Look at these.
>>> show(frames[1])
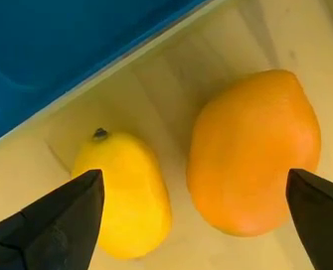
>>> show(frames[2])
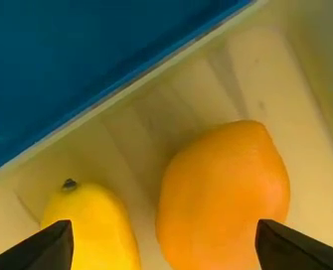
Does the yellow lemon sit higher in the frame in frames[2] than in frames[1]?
no
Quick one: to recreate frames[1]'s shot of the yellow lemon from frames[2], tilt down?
yes
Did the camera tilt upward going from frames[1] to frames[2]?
yes
